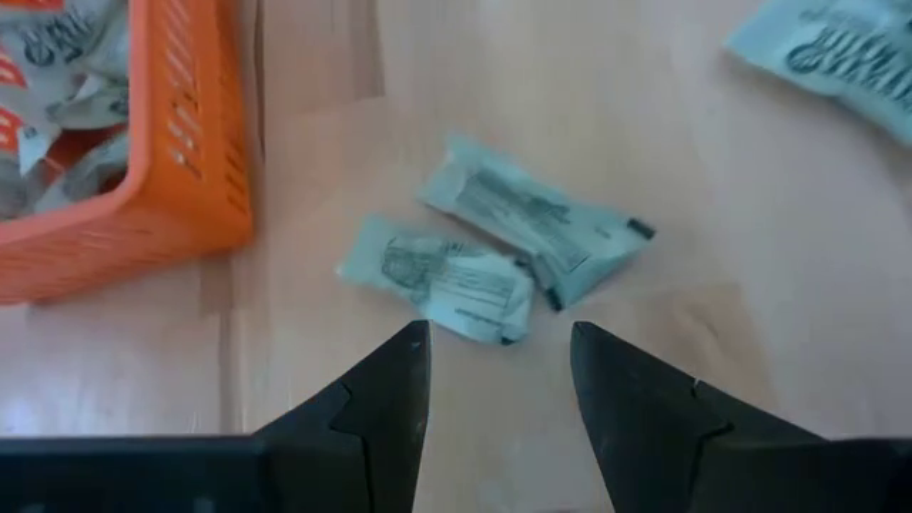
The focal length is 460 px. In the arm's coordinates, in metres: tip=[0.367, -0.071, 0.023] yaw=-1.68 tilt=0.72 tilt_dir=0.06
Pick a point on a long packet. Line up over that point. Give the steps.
Long packet: pixel (831, 44)
Going straight down, the gripper lands at: (504, 346)
Error right in the picture ≈ 0.091 m
Error up in the picture ≈ 0.076 m
Picture right, in the arm's axes = (cos(yaw), sin(yaw)) = (cos(-1.68), sin(-1.68)) = (-0.109, -0.994)
Picture up, in the arm's axes = (-sin(yaw), cos(yaw)) = (0.994, -0.109)
Move = error right × picture right + error up × picture up = 0.091 × (-0.109, -0.994) + 0.076 × (0.994, -0.109) = (0.066, -0.099) m
New position = tip + move = (0.367, -0.071) + (0.066, -0.099) = (0.433, -0.170) m
Length of the move = √(0.066² + (-0.099)²) = 0.119 m
Lined up before moving (within 0.02 m)? 0.119 ≥ 0.02, so no
